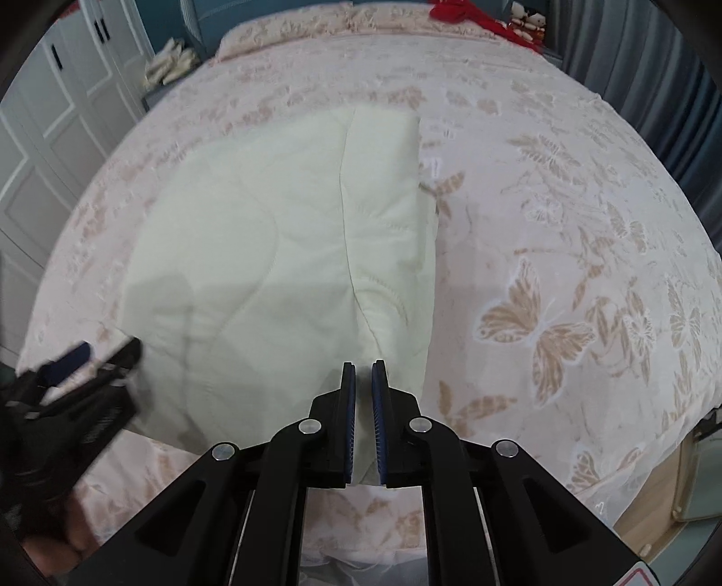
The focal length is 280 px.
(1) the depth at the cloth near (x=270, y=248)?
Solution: Close to 153 mm.
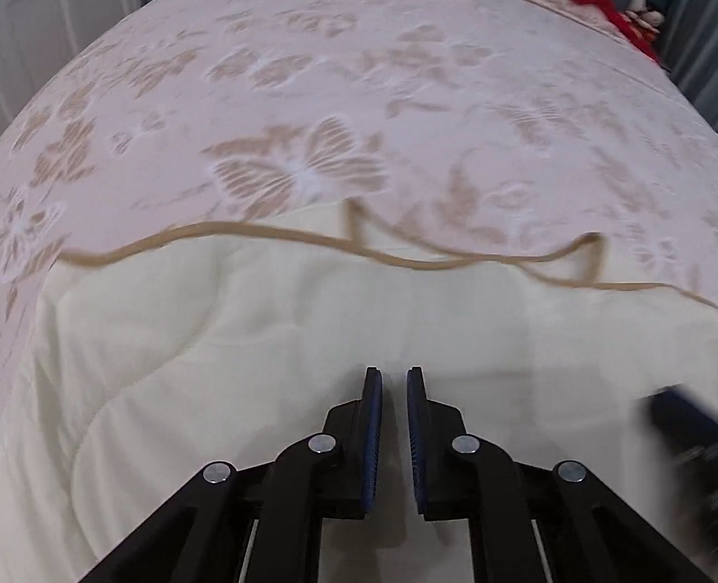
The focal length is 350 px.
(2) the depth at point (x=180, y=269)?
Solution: Close to 148 mm.
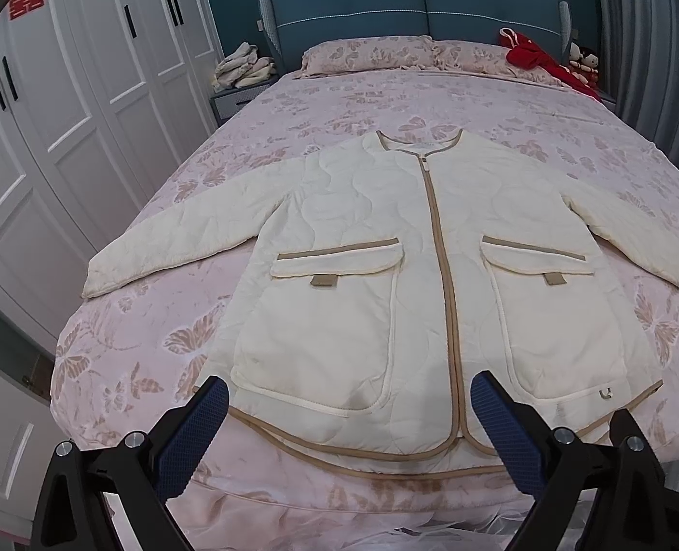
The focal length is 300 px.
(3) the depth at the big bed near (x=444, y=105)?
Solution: Close to 758 mm.
